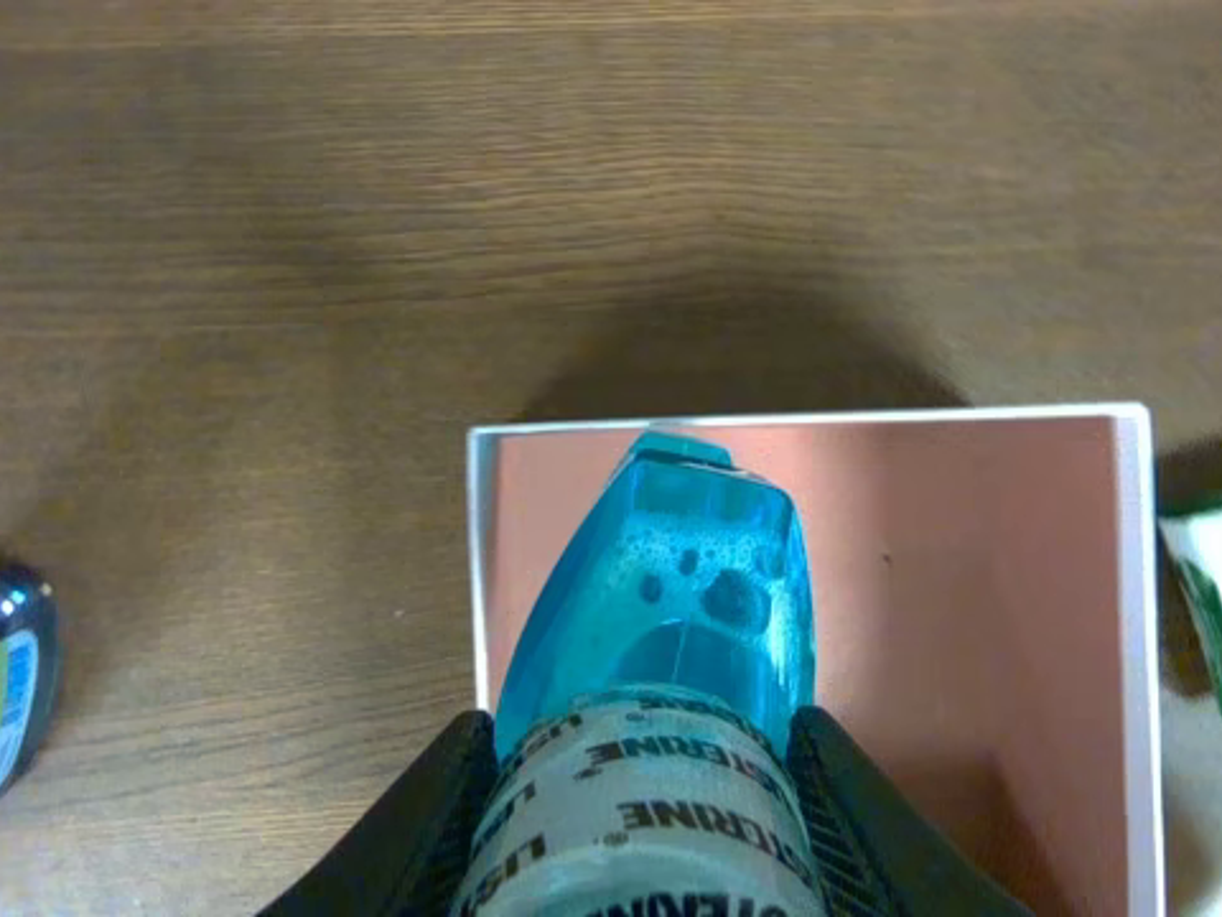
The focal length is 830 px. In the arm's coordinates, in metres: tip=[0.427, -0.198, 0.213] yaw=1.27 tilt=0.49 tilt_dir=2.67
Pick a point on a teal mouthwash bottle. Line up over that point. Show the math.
Teal mouthwash bottle: pixel (675, 599)
Where the gripper would land: (642, 752)
Gap right in the image: about 0.004 m
Gap up in the image: about 0.017 m
Image right, in the arm's axes = (cos(yaw), sin(yaw)) = (cos(1.27), sin(1.27)) = (0.296, 0.955)
Image up, in the arm's axes = (-sin(yaw), cos(yaw)) = (-0.955, 0.296)
Move = gap right * image right + gap up * image up = 0.004 * (0.296, 0.955) + 0.017 * (-0.955, 0.296) = (-0.015, 0.009) m
Target = tip + move = (0.427, -0.198) + (-0.015, 0.009) = (0.412, -0.189) m
Distance to move = sqrt((-0.015)^2 + 0.009^2) = 0.017 m
Lined up before moving (within 0.02 m)? 0.017 < 0.02, so yes
